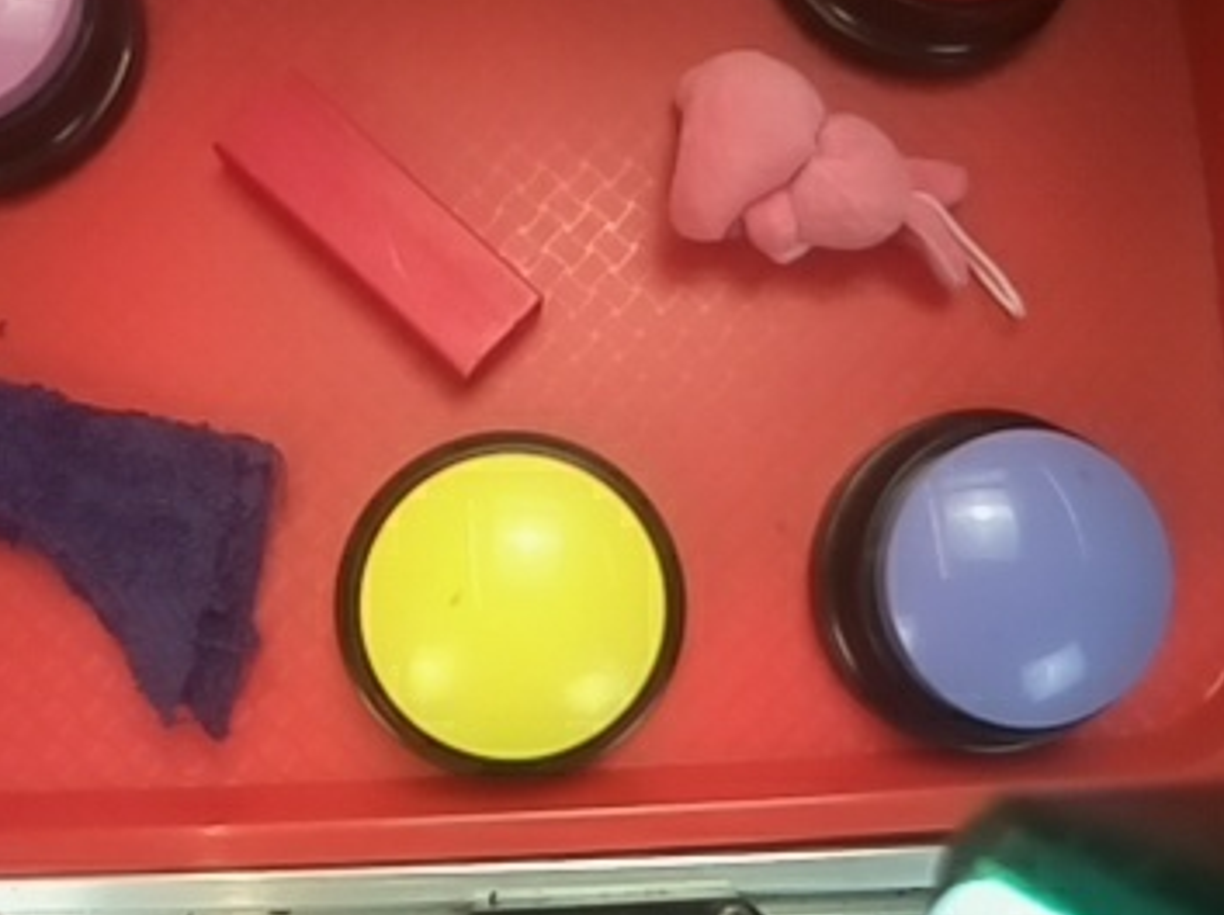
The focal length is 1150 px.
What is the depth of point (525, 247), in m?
0.310
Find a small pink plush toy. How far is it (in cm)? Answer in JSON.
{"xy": [799, 168], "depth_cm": 27.6}
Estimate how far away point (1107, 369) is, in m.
0.307
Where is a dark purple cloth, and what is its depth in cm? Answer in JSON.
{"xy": [112, 528], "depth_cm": 30.4}
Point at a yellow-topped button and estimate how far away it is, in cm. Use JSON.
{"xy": [511, 601], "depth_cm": 27.8}
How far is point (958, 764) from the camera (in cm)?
29.5
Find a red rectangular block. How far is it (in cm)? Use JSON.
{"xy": [372, 223], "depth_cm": 30.4}
